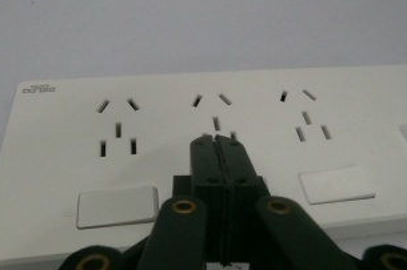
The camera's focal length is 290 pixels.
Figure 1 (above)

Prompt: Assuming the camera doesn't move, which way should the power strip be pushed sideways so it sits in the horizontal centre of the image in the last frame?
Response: left

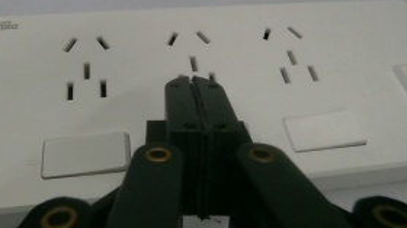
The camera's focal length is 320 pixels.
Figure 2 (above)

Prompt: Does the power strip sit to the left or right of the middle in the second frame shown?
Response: right

